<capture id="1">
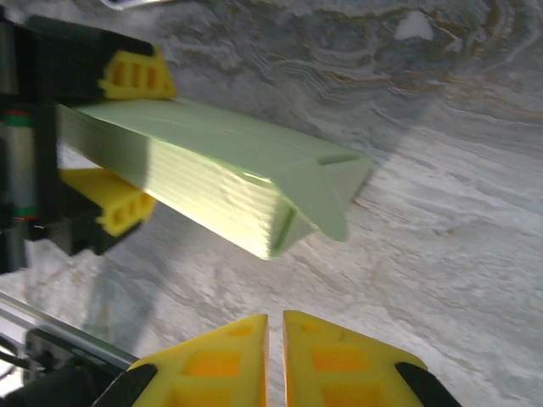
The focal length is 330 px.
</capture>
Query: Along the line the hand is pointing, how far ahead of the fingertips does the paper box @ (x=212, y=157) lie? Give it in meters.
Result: 0.038 m ahead.
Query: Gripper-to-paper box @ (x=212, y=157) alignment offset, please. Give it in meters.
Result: It needs 0.021 m left and 0.039 m up.
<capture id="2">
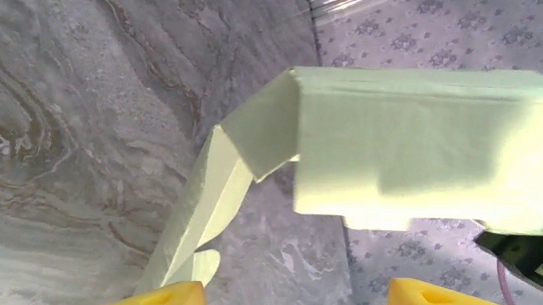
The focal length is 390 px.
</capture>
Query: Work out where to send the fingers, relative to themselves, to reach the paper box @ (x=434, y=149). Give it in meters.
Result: Move the gripper 0.042 m right, 0.022 m up and 0.040 m forward.
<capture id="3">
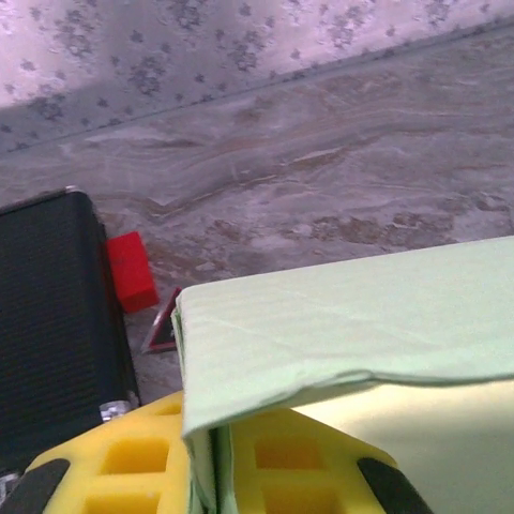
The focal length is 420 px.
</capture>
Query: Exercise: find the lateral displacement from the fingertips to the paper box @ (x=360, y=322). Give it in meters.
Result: Close to 0.024 m right.
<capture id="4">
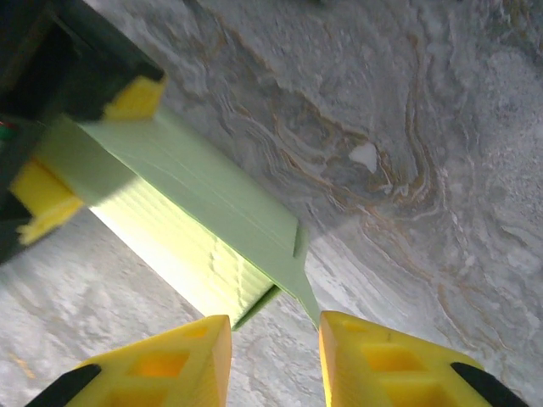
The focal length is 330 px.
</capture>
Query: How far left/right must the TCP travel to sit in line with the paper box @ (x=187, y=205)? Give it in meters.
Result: Roughly 0.028 m left.
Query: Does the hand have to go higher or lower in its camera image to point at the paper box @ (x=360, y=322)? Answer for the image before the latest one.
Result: Up from the camera's view.
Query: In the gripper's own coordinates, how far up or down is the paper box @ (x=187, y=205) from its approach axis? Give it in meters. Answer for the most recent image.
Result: Offset is 0.026 m up.
